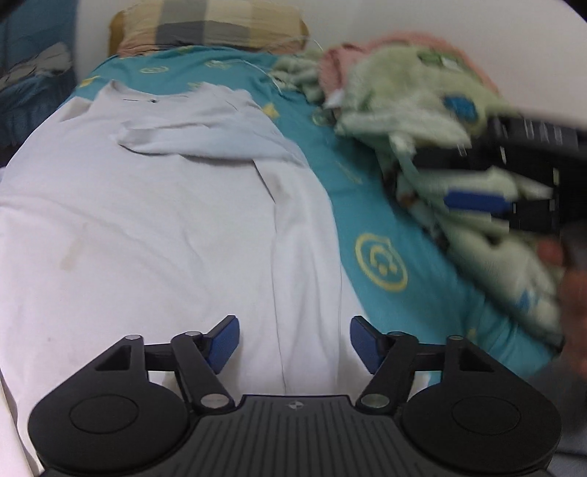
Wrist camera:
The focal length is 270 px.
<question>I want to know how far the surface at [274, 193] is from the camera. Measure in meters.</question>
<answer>I'd estimate 0.264 m.</answer>
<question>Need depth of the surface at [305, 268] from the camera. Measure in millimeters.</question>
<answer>Roughly 222 mm from the viewpoint.</answer>
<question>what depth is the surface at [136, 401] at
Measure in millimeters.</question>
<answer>That's 54 mm.</answer>
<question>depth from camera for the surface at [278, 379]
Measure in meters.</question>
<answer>Roughly 0.168 m.</answer>
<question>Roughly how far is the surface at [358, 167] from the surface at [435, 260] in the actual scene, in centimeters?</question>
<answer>Approximately 20.4 cm.</answer>
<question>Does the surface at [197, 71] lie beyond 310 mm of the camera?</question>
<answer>yes</answer>
